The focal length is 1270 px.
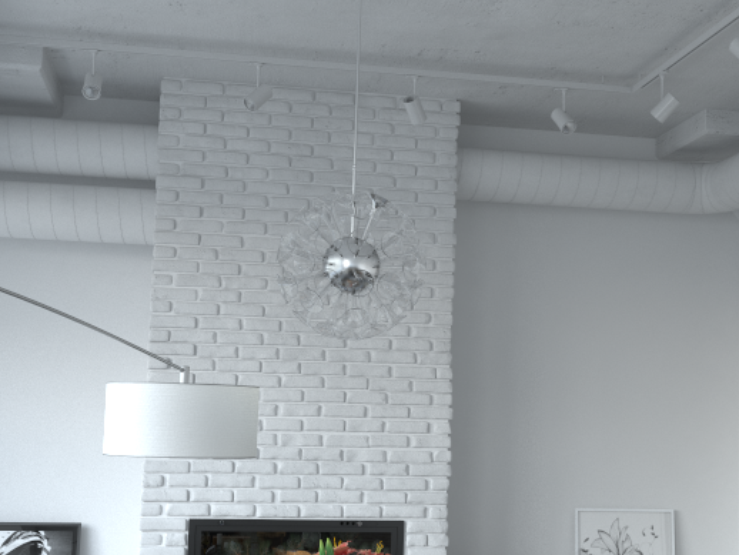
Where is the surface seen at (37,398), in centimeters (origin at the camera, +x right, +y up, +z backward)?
(-187, -69, -730)

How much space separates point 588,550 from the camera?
24.9 feet

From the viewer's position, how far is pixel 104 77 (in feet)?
23.3

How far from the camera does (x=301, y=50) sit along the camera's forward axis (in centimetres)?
641

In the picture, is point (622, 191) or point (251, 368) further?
point (622, 191)

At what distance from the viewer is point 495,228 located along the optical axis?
7.78m

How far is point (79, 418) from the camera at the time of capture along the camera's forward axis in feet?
24.0

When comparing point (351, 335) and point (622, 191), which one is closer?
point (351, 335)

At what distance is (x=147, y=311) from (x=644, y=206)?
3.00 meters

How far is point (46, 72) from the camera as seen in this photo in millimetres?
6657

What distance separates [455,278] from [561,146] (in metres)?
1.09

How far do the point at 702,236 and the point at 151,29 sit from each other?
12.3 feet

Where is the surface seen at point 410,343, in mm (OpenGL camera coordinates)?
(227, -365, -7026)

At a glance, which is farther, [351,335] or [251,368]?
[251,368]

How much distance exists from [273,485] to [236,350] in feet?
2.48

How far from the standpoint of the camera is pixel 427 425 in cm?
699

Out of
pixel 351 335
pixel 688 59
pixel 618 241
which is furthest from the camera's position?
pixel 618 241

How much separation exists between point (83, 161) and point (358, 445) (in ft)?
7.08

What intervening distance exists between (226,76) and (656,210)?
2676mm

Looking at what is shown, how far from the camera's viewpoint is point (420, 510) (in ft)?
22.7

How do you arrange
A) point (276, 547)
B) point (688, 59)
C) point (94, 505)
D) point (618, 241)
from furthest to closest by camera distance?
point (618, 241) → point (94, 505) → point (276, 547) → point (688, 59)

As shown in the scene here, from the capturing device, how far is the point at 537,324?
7754 millimetres

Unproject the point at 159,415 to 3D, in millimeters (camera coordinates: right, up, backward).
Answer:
(-567, -375, -3461)
